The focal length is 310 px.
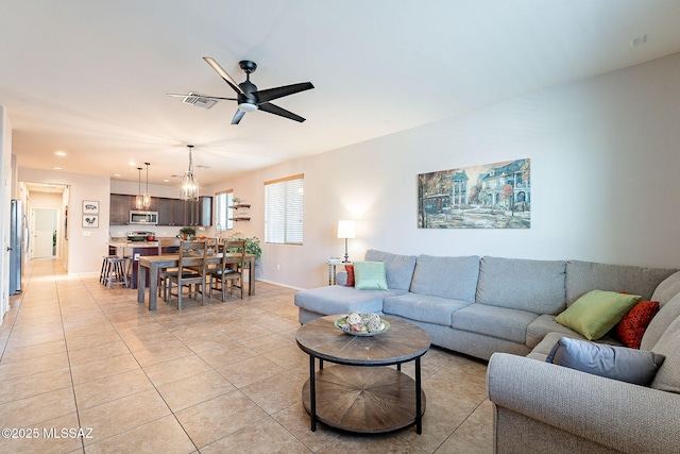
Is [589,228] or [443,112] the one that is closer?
[589,228]

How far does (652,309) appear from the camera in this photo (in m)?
1.96

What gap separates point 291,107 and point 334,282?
2808mm

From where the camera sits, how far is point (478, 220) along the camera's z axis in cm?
359

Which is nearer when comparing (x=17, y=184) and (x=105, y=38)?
(x=105, y=38)

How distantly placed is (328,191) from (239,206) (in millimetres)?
3335

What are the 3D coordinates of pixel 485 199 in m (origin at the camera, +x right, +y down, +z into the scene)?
(1.66, -0.32, 3.54)

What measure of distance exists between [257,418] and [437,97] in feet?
10.9

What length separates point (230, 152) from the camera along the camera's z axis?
223 inches

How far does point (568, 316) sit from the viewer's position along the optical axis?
2.38 meters

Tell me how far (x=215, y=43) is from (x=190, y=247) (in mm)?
3307

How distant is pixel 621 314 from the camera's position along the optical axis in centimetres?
211

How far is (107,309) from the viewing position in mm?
4602

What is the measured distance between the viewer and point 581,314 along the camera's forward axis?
2.28 m

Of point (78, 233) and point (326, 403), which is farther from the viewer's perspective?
point (78, 233)

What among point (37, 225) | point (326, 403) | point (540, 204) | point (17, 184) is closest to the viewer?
point (326, 403)

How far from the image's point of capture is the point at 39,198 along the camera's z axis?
11266 mm

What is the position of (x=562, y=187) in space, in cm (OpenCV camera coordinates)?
(219, -39, 305)

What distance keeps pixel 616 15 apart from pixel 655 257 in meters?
1.94

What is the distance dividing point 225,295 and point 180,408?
3.73 metres

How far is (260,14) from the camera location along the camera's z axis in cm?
204

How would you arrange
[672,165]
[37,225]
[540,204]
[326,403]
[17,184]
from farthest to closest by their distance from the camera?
[37,225] → [17,184] → [540,204] → [672,165] → [326,403]

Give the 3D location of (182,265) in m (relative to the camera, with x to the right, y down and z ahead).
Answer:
(-2.49, 0.60, 4.88)
